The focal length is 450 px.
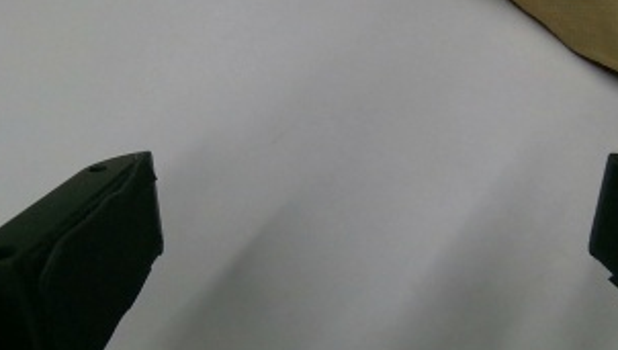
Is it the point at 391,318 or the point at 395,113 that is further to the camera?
the point at 395,113

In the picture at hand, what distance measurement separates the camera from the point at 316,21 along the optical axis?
0.507 ft

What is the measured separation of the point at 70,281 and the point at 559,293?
0.364ft

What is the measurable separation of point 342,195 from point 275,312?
0.036 m

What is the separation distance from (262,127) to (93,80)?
59mm

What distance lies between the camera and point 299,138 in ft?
0.444

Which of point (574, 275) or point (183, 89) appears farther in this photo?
point (183, 89)

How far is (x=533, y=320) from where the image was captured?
0.362 ft

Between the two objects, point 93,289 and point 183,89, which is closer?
point 93,289

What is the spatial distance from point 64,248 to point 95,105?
91 millimetres

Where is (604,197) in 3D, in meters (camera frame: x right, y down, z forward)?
(0.057, 0.004, 0.081)

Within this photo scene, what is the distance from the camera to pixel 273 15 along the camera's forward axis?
0.514ft

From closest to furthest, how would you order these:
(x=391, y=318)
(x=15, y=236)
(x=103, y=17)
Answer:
(x=15, y=236), (x=391, y=318), (x=103, y=17)

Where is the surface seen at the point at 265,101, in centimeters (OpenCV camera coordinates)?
(-1.4, -2.3, 14.1)

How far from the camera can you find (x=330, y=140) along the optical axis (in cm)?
13.5

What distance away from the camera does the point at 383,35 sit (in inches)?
5.93

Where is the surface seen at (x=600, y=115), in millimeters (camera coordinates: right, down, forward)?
(93, -19, 134)

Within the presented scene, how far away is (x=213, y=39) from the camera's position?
153 mm

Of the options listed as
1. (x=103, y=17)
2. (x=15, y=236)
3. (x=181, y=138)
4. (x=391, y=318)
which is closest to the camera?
(x=15, y=236)

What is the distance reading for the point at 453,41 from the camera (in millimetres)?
148

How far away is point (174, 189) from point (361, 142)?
0.056m

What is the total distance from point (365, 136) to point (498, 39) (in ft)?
0.202

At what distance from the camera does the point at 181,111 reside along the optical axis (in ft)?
0.464
